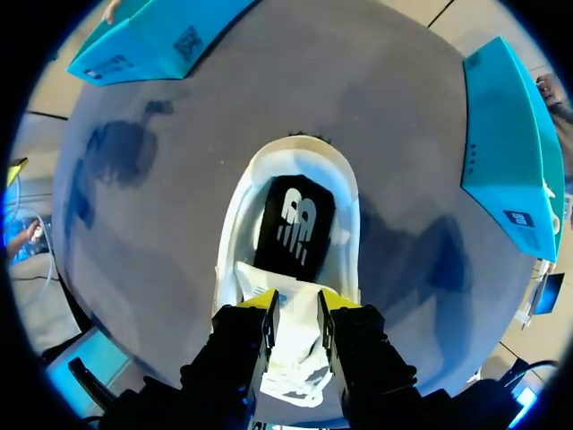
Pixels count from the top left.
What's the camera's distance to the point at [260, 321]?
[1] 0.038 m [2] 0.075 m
2

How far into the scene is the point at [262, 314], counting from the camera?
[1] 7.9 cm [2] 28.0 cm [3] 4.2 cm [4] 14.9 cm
1

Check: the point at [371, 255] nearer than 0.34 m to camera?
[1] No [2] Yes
2

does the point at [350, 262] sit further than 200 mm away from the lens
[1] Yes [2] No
2

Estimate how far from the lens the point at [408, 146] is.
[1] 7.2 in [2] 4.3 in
1

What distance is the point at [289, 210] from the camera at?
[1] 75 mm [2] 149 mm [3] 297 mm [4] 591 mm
2

